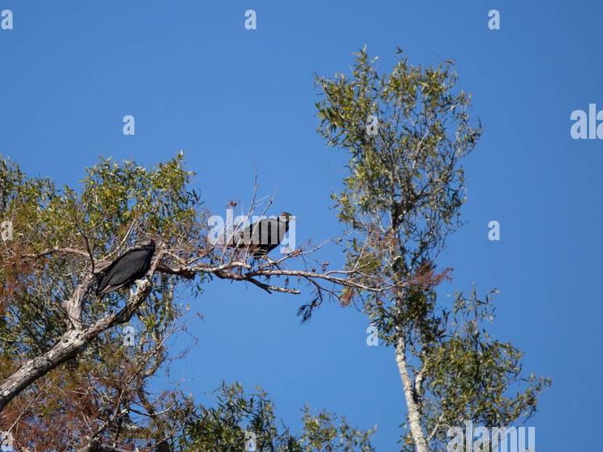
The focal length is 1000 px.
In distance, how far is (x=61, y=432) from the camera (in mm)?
16576

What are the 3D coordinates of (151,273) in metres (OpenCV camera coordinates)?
(-2.28, 0.72, 15.12)

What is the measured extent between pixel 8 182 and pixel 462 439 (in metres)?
13.6

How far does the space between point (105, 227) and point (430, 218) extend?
8.02 m

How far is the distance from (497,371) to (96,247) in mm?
10376

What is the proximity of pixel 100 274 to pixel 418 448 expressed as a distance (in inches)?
362

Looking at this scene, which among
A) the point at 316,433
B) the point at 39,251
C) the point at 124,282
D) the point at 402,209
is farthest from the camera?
the point at 402,209

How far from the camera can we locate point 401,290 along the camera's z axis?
74.7 ft

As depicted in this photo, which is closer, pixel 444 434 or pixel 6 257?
pixel 6 257

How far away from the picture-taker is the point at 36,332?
23.2 meters

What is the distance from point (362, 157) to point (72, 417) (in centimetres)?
1148

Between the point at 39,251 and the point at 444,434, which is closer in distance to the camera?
the point at 39,251

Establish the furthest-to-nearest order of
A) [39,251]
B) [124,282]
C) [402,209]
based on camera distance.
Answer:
[402,209] → [39,251] → [124,282]

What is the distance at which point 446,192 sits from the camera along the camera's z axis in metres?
25.5

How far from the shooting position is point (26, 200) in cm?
2562

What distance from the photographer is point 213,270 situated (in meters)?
15.4

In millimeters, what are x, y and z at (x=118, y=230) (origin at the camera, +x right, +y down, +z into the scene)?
(-3939, 102, 21424)

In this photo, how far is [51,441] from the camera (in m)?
16.5

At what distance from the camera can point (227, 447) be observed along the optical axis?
21.1 m

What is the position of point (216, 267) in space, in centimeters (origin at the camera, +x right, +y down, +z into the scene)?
(-132, 64, 1547)

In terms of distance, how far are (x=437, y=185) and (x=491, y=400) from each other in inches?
231

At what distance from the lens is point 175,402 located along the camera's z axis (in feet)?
56.8

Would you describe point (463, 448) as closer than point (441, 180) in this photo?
Yes
